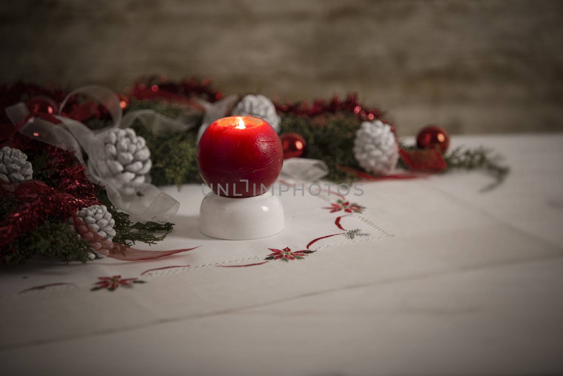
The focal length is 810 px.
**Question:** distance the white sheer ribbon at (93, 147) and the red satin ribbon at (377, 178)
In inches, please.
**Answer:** 12.8 inches.

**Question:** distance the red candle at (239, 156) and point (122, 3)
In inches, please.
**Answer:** 28.4 inches.

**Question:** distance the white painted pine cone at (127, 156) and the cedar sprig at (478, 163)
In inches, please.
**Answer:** 17.3 inches.

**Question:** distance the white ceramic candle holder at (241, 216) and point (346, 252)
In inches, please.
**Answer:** 4.0 inches.

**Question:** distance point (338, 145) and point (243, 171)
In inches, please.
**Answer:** 10.3 inches.

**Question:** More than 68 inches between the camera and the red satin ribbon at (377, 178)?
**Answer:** No.

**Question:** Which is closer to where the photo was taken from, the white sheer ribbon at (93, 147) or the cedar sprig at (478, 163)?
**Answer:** The white sheer ribbon.

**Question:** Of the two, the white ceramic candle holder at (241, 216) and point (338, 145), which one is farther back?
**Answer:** Point (338, 145).

